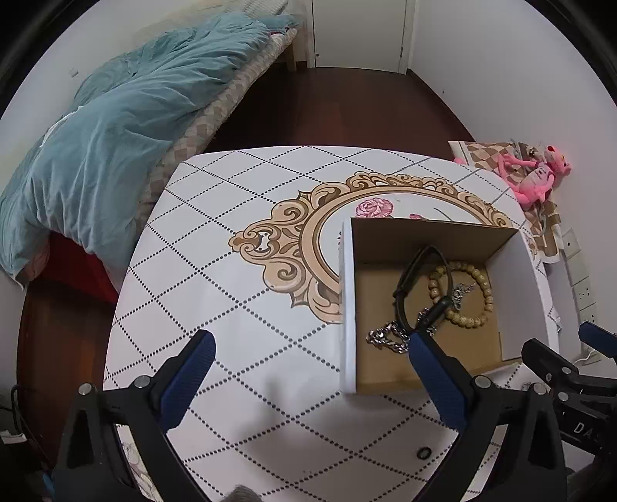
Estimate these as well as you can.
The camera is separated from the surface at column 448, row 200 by 267 mm.
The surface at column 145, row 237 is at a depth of 259 mm.
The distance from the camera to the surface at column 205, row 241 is 251 mm.
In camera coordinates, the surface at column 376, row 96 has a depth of 1295 mm.
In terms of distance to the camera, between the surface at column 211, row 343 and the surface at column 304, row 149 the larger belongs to the surface at column 304, row 149.
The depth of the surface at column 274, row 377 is 184 mm.
